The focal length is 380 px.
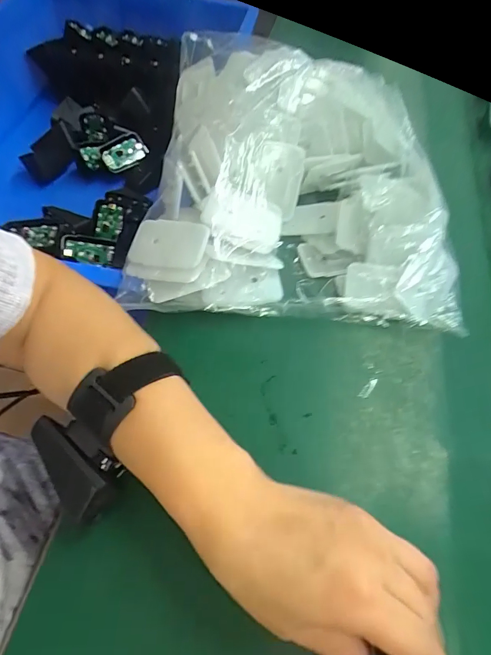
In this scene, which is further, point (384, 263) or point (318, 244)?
point (318, 244)

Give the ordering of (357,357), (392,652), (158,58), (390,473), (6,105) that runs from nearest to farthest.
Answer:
(392,652) < (390,473) < (357,357) < (158,58) < (6,105)

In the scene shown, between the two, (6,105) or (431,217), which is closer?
(431,217)

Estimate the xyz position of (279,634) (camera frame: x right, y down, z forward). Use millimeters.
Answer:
(17, 147, 183)

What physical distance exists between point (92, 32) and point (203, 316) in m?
0.616

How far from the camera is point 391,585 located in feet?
0.556

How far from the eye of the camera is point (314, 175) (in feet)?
1.216

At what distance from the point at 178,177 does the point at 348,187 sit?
16.3 cm

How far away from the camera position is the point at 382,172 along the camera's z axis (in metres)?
0.363

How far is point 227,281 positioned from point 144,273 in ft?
0.230

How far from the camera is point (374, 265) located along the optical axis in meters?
0.320

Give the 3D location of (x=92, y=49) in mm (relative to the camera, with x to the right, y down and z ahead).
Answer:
(-257, -466, 640)

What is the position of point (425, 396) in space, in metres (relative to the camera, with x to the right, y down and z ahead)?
(0.137, 0.052, 0.289)

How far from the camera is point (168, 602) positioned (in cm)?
23.1

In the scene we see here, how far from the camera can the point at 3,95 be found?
2.175 feet

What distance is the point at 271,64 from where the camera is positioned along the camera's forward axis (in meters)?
0.346

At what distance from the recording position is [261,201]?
32.2 centimetres

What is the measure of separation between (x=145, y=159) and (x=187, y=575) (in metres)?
0.557

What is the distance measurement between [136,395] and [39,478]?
23.0 centimetres

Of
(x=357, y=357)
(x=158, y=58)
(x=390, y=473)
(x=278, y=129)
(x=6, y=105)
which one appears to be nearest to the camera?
(x=390, y=473)

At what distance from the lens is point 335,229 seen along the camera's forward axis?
1.141ft

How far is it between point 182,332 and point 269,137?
0.194 meters

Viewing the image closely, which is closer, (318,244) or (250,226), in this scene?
(250,226)
